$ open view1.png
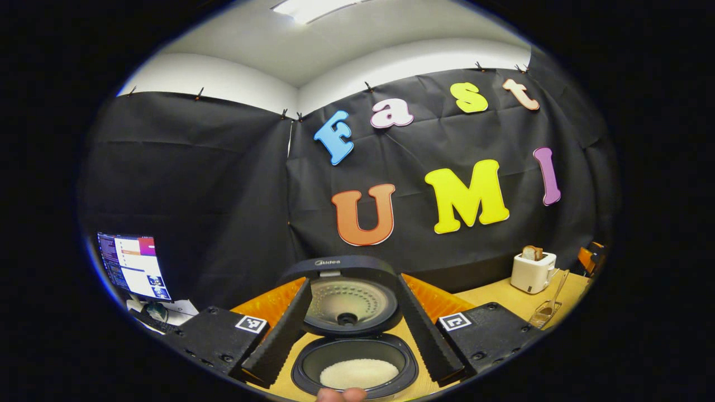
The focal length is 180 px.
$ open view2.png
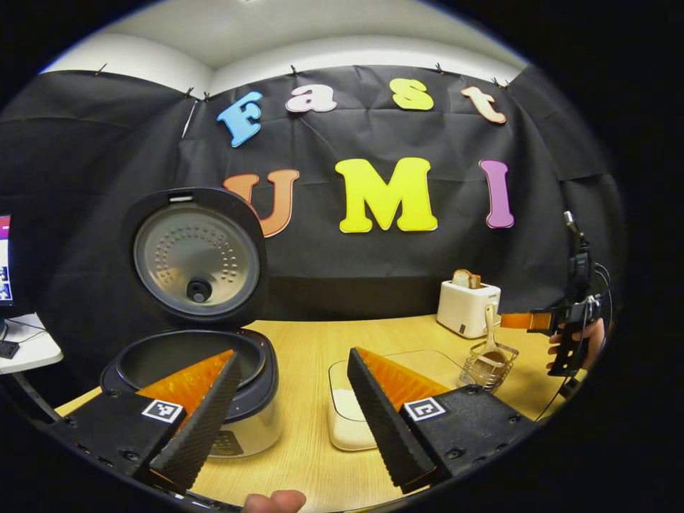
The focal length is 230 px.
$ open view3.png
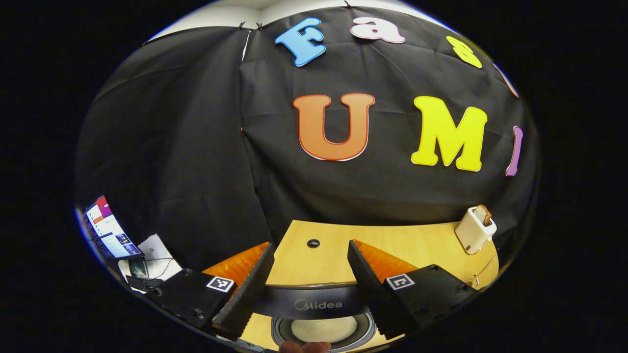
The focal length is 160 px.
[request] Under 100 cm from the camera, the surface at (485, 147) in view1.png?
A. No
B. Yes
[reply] B
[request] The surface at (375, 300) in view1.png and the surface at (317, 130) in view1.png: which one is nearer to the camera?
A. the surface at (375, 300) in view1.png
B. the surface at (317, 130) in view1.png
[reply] A
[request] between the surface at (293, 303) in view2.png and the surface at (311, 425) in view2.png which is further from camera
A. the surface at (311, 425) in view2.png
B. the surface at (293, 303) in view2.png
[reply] B
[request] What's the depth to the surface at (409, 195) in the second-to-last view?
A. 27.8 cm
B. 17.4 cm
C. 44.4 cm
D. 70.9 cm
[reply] D
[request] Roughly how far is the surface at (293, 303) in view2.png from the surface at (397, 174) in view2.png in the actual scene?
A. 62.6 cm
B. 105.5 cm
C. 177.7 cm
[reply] A
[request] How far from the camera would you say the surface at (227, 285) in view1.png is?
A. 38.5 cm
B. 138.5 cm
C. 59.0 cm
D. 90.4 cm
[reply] C
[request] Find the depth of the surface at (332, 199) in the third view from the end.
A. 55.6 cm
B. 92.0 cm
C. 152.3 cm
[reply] B
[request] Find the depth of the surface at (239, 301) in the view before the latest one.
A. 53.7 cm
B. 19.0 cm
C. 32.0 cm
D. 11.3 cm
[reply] C
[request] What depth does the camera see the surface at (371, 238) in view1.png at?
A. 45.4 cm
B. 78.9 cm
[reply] B
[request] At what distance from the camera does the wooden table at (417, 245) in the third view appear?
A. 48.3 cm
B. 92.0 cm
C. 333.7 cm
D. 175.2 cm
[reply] A
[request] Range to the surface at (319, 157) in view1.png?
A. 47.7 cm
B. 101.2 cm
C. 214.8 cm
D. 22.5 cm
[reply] B
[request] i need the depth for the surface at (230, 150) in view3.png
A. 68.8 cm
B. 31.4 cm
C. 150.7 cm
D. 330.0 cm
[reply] A
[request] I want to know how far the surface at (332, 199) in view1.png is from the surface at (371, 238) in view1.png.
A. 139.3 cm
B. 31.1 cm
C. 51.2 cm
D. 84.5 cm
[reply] B
